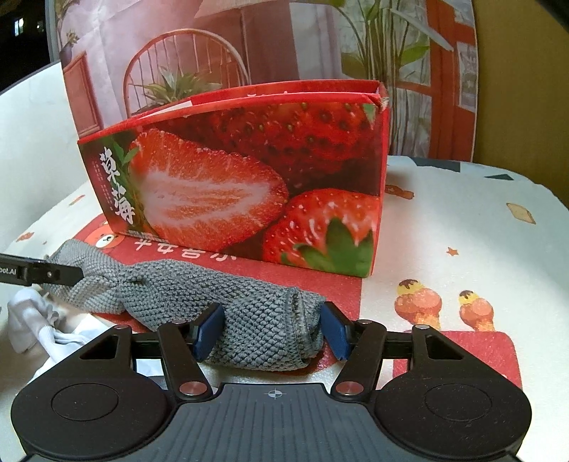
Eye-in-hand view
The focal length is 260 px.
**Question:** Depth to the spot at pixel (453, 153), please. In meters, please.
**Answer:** 0.444 meters.

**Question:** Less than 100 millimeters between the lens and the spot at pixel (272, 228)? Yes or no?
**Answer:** No.

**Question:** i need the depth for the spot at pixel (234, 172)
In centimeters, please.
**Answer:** 17.4 centimeters.

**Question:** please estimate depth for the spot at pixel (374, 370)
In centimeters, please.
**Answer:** 6.3 centimeters.

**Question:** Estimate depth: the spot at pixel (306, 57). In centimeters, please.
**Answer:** 44.1 centimeters.

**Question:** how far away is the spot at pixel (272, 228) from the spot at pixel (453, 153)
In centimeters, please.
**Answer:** 49.6 centimeters.

